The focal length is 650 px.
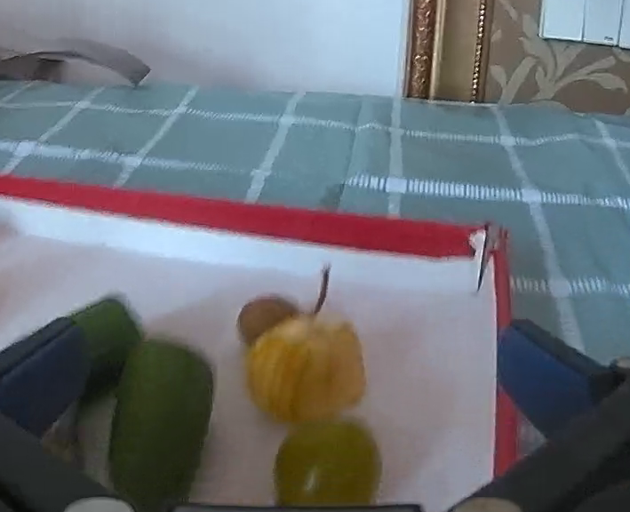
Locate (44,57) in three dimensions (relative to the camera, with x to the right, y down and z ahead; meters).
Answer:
(-0.292, -0.209, 0.651)

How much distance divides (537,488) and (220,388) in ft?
0.69

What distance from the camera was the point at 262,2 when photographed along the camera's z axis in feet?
2.31

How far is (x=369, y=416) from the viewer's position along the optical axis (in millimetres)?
254

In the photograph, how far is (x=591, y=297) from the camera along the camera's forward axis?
33.1cm

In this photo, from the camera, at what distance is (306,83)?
0.75 metres

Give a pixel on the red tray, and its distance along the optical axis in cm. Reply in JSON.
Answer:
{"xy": [216, 217], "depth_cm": 33.4}

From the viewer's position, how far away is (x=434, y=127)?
535 millimetres

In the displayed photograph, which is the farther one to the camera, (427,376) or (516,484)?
(427,376)

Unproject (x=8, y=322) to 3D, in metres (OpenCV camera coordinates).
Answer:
(-0.143, 0.034, 0.288)

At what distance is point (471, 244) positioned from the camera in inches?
12.39

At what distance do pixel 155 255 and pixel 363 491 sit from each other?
0.19 meters

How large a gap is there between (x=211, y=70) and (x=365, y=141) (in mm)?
326

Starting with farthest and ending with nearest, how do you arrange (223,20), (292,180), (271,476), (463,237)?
(223,20)
(292,180)
(463,237)
(271,476)

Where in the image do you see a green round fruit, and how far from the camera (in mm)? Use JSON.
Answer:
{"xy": [327, 461], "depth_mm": 199}

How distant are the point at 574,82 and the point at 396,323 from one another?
0.45m

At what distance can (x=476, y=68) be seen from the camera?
0.62 m

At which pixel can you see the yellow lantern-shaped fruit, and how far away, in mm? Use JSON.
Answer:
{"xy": [307, 368], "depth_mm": 237}

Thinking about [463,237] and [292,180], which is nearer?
[463,237]

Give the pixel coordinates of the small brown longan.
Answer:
(267,317)

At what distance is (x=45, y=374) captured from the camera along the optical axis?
107mm
